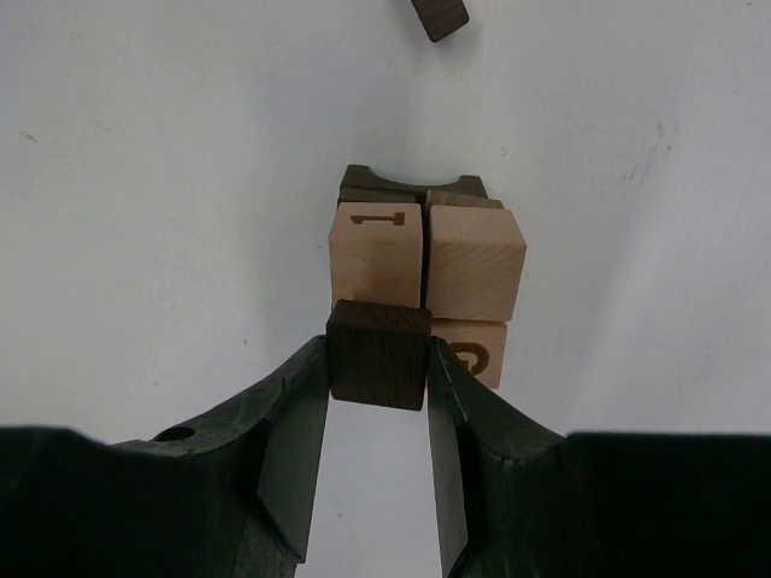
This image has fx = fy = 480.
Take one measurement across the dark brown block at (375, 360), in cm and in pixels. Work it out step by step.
True size: about 3.2 cm
Endpoints: (370, 404), (382, 305)
Apparent size = sqrt((382 - 370)^2 + (404 - 305)^2) = 100 px
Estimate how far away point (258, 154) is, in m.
0.21
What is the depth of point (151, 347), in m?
0.27
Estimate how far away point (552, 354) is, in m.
0.26
